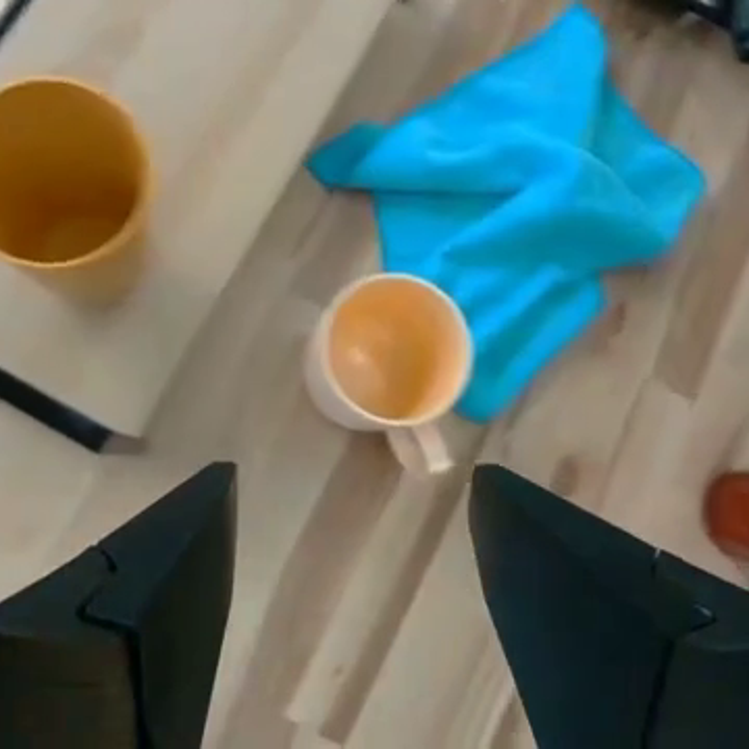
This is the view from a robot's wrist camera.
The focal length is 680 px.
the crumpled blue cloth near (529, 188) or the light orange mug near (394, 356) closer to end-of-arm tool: the light orange mug
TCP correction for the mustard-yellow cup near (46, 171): left: 0.145 metres; up: 0.039 metres
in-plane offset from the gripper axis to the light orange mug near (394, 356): right: 0.048 metres; down: 0.082 metres
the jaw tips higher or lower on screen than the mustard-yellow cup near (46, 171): lower
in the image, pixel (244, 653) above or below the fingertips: below
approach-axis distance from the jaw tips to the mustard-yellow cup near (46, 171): 0.268 metres
